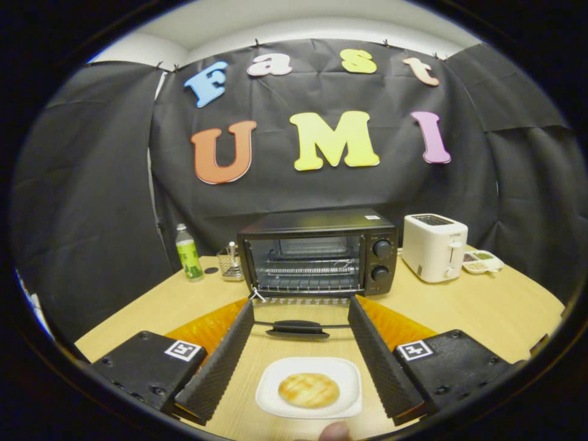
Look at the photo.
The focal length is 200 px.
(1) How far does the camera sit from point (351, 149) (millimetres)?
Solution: It's about 731 millimetres away.
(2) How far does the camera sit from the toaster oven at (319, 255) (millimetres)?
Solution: It's about 608 millimetres away.
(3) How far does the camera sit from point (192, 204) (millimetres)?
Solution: It's about 807 millimetres away.
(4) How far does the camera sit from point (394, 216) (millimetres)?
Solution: It's about 747 millimetres away.
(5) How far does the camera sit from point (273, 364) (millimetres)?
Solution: It's about 226 millimetres away.
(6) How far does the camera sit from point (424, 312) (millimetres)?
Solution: It's about 294 millimetres away.
